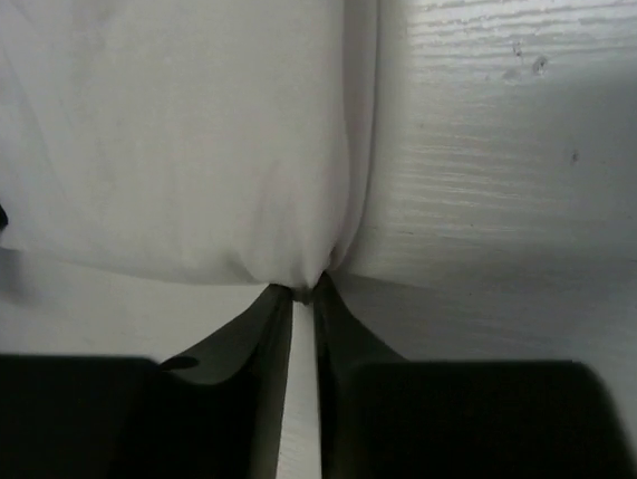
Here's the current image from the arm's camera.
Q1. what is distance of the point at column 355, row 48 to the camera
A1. roughly 0.115 metres

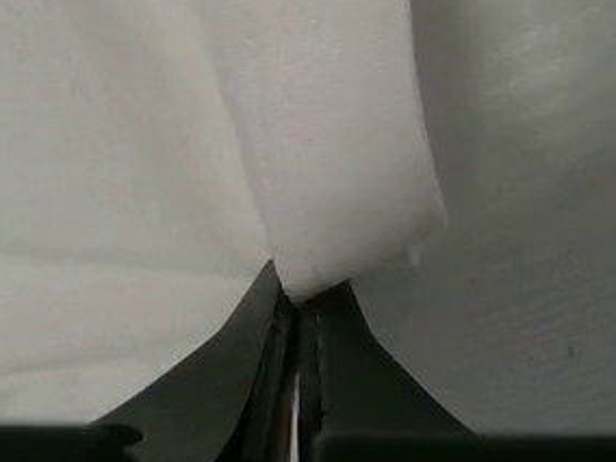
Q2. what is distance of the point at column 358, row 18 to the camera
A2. roughly 0.130 metres

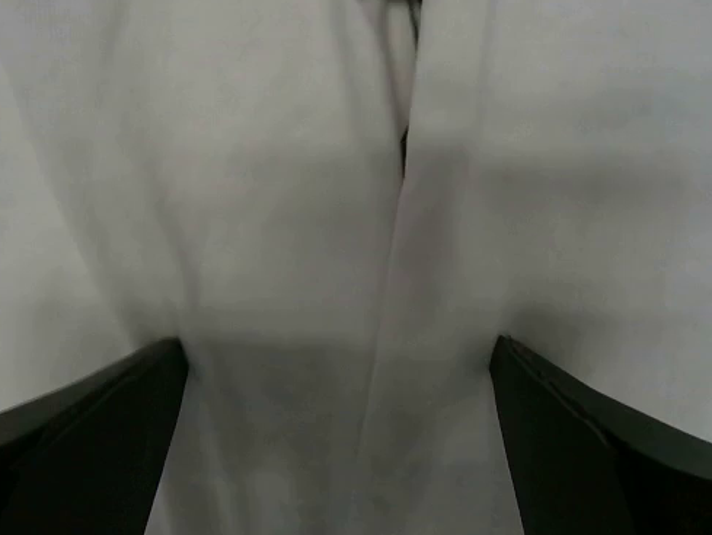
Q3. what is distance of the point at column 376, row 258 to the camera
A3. roughly 0.143 metres

